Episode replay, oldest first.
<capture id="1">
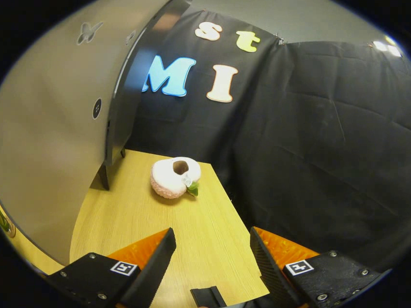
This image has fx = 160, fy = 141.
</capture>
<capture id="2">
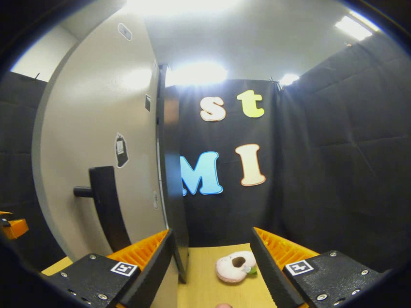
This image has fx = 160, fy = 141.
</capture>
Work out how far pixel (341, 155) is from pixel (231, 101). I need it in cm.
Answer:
89.8
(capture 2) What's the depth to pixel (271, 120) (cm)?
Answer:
108.5
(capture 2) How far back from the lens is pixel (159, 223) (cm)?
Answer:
34.8
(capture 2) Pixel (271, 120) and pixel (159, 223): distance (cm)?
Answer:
108.3
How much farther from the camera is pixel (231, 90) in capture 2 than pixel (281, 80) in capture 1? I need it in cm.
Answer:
37.7
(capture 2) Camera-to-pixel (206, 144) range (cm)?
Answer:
103.9
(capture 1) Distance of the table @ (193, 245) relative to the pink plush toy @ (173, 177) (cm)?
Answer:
23.2
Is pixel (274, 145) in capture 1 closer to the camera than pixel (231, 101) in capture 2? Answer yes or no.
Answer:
Yes
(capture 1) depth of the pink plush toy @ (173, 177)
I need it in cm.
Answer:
46.0
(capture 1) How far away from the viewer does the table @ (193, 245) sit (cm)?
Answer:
33.8
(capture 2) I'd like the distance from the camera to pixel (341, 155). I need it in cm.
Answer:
55.4
